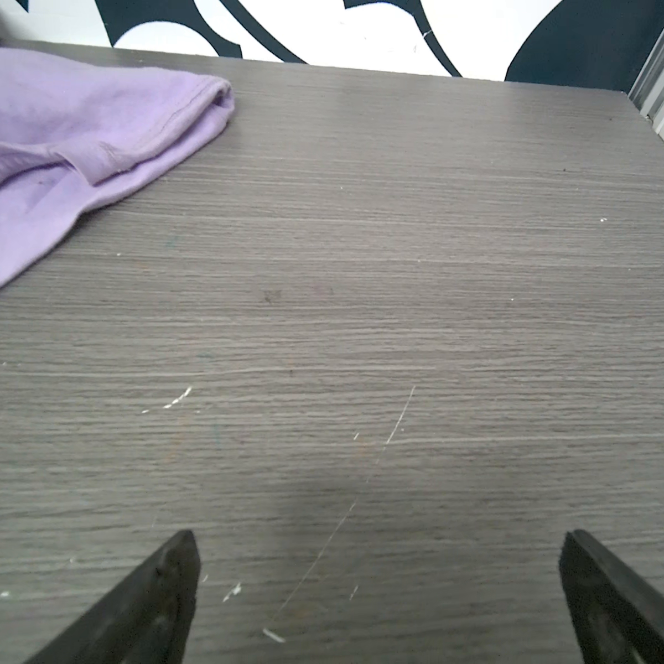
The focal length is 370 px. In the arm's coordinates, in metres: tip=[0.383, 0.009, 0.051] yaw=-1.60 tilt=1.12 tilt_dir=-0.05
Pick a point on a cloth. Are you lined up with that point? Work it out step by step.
Cloth: at (25, 136)
Spot straight below the gripper: (374, 570)
Error right in the picture: about -0.205 m
Error up in the picture: about 0.199 m
Picture right, in the arm's axes = (cos(yaw), sin(yaw)) = (cos(-1.60), sin(-1.60)) = (-0.029, -1.000)
Picture up, in the arm's axes = (-sin(yaw), cos(yaw)) = (1.000, -0.029)
Move = error right * picture right + error up * picture up = -0.205 * (-0.029, -1.000) + 0.199 * (1.000, -0.029) = (0.205, 0.199) m
Target = tip + move = (0.383, 0.009) + (0.205, 0.199) = (0.588, 0.208) m
Distance to move = sqrt(0.205^2 + 0.199^2) = 0.286 m
Lined up (within 0.02 m)? 0.286 >= 0.02, so no
